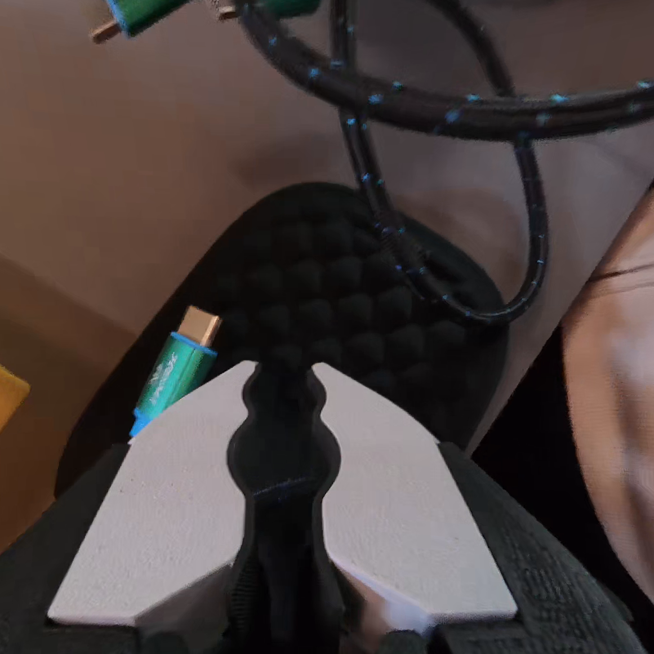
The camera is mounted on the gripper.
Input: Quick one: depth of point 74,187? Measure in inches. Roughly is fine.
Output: around 8 in
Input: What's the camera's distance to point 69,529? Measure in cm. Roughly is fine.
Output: around 7 cm
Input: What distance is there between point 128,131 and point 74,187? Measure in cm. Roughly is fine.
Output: around 4 cm
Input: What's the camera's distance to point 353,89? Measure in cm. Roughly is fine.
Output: around 9 cm
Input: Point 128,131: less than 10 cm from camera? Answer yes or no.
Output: no
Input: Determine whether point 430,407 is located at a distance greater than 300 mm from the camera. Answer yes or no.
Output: no
